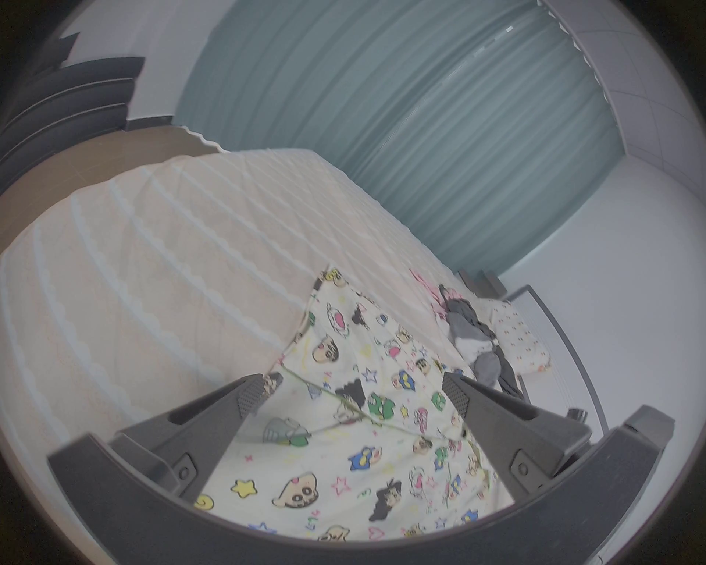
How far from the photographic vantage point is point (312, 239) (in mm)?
416

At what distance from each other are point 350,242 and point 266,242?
0.26 metres

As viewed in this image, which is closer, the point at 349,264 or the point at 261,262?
the point at 261,262

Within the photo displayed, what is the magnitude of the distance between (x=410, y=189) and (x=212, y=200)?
1.32 m

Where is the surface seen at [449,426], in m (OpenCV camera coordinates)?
(0.200, 0.297, 0.305)

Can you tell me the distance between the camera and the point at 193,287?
0.621 ft

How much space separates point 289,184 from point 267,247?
12.58 inches

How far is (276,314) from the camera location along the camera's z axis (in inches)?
9.78

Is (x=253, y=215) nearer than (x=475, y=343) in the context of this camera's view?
Yes

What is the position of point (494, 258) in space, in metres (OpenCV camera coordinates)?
(1.373, -0.229, 1.563)

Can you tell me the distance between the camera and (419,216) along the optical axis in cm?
140.5

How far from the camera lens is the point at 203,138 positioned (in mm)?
1080

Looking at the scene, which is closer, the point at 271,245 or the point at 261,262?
the point at 261,262

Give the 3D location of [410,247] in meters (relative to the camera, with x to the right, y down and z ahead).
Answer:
(0.295, -0.172, 0.931)

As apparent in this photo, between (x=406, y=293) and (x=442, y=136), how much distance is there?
47.50 inches

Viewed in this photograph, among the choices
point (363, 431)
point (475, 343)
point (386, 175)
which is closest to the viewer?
point (363, 431)

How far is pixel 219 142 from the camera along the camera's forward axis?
1.12 m

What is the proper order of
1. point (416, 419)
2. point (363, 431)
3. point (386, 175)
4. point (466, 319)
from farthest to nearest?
1. point (386, 175)
2. point (466, 319)
3. point (416, 419)
4. point (363, 431)

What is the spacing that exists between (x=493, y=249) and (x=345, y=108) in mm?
1675

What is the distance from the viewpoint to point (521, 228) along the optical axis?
4.378 feet

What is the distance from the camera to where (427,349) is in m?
0.43

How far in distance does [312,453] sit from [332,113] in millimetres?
1540

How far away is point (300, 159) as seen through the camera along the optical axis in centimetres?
76.1
